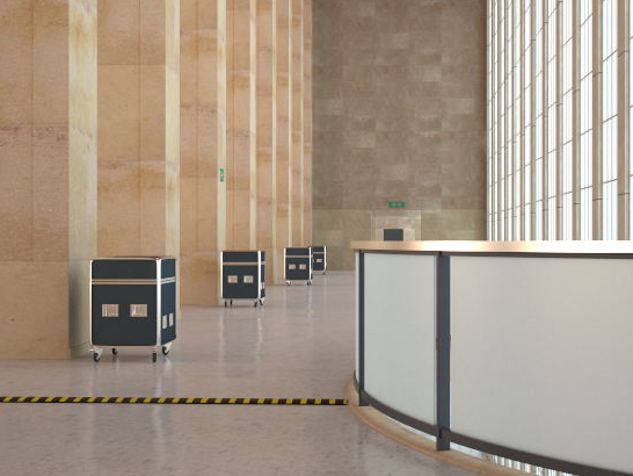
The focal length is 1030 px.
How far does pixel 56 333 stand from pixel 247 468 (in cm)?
829

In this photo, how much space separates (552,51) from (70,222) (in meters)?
25.9

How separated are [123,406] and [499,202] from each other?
149 ft

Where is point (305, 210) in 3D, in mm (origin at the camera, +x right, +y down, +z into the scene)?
(-650, -1634, 61631)

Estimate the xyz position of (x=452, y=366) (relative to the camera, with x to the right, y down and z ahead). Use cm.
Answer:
(112, 105, 838)

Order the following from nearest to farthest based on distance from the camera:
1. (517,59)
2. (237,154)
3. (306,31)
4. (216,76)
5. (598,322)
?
1. (598,322)
2. (216,76)
3. (237,154)
4. (517,59)
5. (306,31)

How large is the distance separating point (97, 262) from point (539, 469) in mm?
29292

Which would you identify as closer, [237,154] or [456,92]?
[237,154]

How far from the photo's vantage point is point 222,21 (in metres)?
29.5

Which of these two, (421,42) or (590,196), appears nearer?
(590,196)

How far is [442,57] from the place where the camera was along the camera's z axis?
204ft

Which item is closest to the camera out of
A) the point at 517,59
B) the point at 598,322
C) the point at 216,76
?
the point at 598,322

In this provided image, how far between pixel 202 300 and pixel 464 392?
68.7ft

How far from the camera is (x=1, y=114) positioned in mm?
15655

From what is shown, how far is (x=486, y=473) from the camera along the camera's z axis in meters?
7.77

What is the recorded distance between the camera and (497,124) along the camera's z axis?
5512cm

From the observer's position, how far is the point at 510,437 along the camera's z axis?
7.70m

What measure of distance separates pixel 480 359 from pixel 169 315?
27.7 ft

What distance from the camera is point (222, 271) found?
27.4m

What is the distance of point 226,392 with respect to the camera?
12.0 m

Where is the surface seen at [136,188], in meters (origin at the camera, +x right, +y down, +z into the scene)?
(-3.88, -1.06, 22.20)

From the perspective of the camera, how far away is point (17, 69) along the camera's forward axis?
51.3 feet

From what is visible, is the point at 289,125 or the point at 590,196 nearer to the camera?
the point at 590,196
